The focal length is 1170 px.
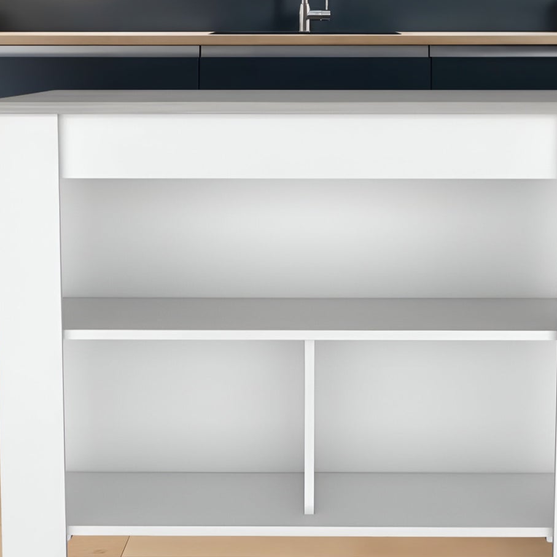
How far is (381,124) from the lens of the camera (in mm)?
1599

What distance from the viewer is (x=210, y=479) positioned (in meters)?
1.93

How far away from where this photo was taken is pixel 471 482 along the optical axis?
190 centimetres

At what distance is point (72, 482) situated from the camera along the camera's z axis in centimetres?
192

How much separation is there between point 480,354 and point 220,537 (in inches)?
23.3

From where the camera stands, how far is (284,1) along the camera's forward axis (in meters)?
4.27

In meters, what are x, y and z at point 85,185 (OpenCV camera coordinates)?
(-0.32, -0.15, 1.96)

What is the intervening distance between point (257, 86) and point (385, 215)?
1.89 meters

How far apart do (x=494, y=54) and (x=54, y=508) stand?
2.49m

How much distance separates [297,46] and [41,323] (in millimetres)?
2274

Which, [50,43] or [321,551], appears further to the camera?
[50,43]

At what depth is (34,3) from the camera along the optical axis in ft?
14.1

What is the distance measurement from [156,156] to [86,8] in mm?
2842

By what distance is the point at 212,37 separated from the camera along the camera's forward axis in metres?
3.70

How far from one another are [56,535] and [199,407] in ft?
1.28

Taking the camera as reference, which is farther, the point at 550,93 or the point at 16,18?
the point at 16,18

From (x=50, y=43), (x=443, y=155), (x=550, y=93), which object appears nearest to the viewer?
(x=443, y=155)

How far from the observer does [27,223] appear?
1.61m

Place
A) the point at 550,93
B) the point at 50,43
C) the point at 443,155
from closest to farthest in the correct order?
the point at 443,155, the point at 550,93, the point at 50,43

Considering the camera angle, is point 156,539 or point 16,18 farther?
point 16,18

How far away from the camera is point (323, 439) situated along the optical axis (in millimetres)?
1991

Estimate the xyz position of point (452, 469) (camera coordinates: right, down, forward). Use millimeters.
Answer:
(298, 327, 1979)

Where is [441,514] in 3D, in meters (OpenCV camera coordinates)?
(0.25, 0.36, 1.75)
